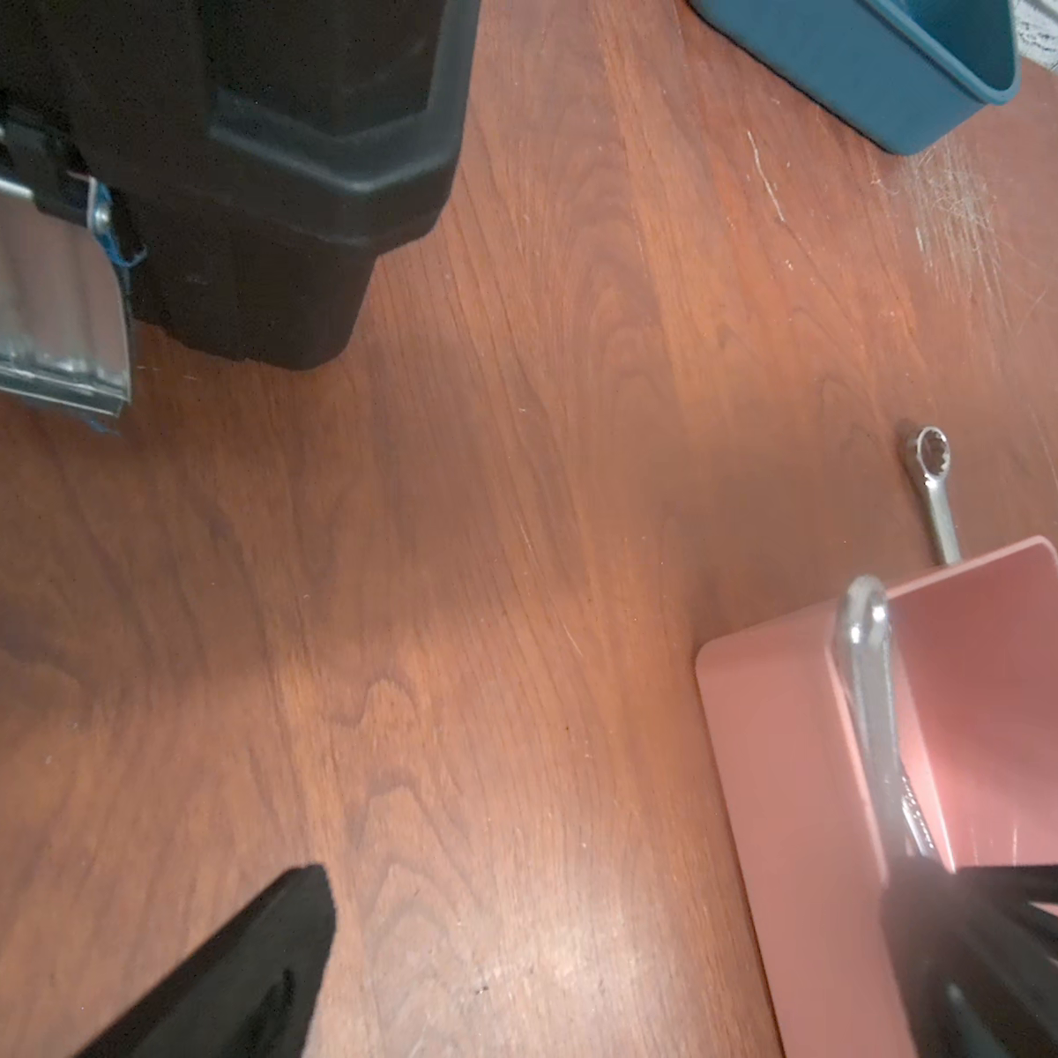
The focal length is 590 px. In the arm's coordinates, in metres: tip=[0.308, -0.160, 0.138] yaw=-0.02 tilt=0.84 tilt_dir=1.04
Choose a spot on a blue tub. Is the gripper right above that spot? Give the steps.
Blue tub: at (900, 63)
Where the gripper would land: (443, 773)
Error right in the picture ≈ 0.223 m
Error up in the picture ≈ 0.353 m
Picture right, in the arm's axes = (cos(yaw), sin(yaw)) = (cos(-0.02), sin(-0.02)) = (1.000, -0.020)
Picture up, in the arm's axes = (-sin(yaw), cos(yaw)) = (0.020, 1.000)
Move = error right * picture right + error up * picture up = 0.223 * (1.000, -0.020) + 0.353 * (0.020, 1.000) = (0.230, 0.349) m
New position = tip + move = (0.308, -0.160) + (0.230, 0.349) = (0.538, 0.189) m
Distance to move = sqrt(0.230^2 + 0.349^2) = 0.418 m
Lined up (within 0.02 m)? 0.418 >= 0.02, so no
